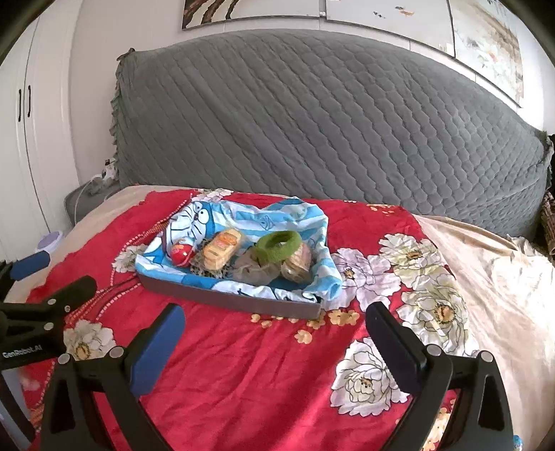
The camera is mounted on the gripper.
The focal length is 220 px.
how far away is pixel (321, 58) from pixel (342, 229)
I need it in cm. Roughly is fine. 53
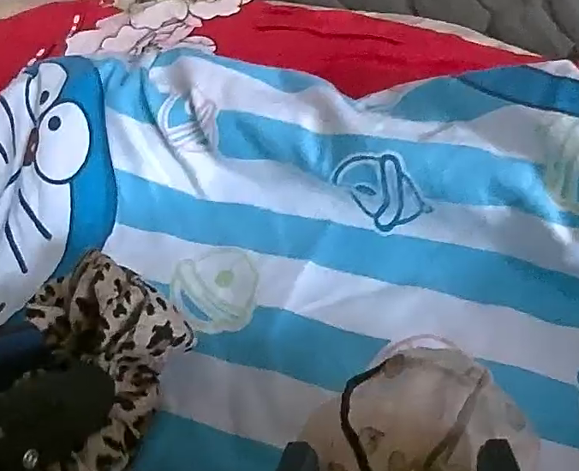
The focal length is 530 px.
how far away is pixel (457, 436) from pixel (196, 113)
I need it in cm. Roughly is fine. 16
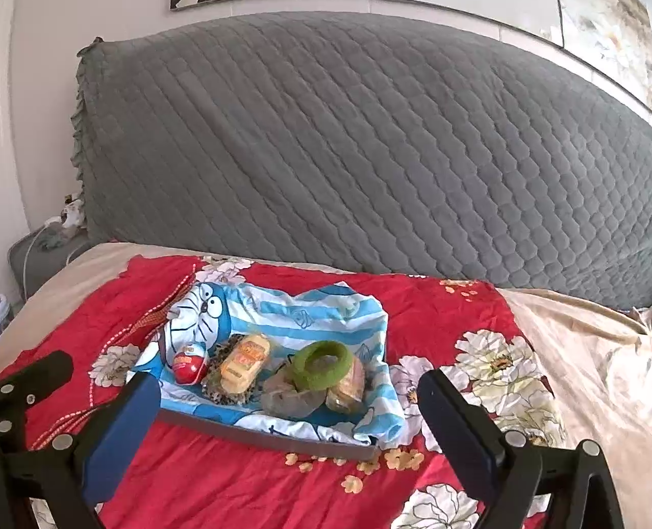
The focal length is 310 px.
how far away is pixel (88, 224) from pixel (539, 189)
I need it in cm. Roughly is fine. 120
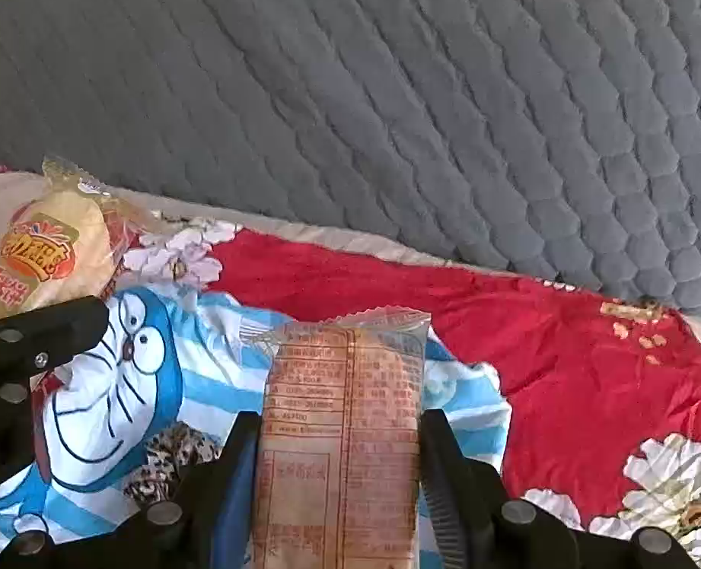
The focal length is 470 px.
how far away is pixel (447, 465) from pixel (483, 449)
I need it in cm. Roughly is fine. 21
